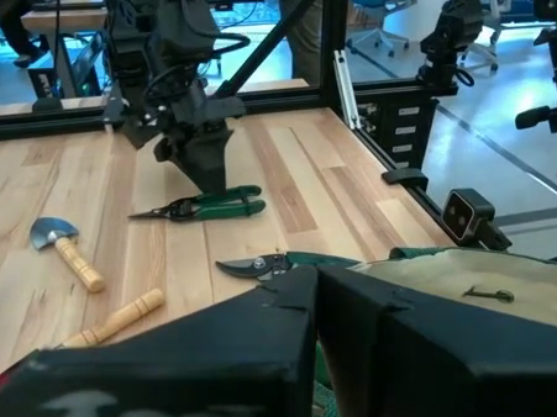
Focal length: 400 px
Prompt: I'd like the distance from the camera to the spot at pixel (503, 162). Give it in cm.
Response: About 239.5 centimetres.

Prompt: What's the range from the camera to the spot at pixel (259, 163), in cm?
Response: About 61.8 centimetres.

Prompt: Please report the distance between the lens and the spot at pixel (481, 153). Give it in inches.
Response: About 98.0 inches.

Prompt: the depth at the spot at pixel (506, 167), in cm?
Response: About 233.8 centimetres.

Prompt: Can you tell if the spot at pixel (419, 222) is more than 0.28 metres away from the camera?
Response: Yes.

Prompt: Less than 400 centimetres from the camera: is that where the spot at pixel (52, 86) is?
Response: Yes.

